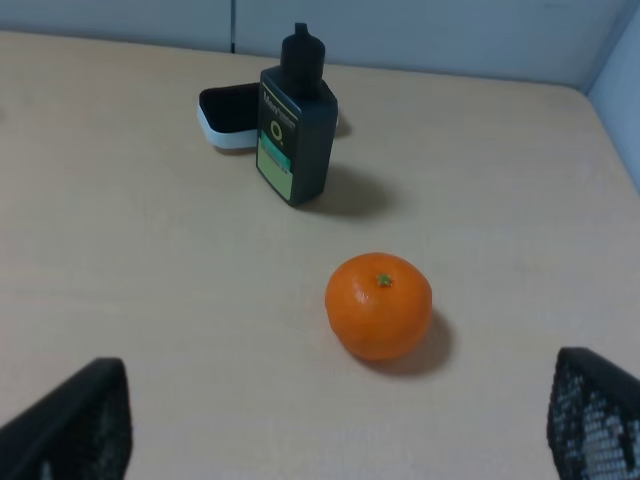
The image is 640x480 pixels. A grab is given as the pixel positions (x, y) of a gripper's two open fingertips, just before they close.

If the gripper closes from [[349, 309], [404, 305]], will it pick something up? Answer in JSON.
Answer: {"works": false, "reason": "too_narrow"}

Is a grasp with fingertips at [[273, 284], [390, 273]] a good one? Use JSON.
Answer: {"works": false, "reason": "finger_hits_object"}

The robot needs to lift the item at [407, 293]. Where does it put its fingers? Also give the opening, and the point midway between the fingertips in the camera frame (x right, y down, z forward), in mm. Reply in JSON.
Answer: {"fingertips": [[316, 286], [436, 332]], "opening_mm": 90, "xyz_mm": [38, 48, 432]}

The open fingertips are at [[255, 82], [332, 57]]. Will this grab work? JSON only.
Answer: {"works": true}

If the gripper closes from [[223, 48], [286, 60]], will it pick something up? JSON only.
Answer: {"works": false, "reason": "finger_hits_object"}

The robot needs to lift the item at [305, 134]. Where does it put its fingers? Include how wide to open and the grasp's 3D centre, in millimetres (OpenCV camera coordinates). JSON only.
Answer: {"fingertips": [[269, 66], [332, 76]], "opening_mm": 48, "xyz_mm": [-16, -128, 461]}

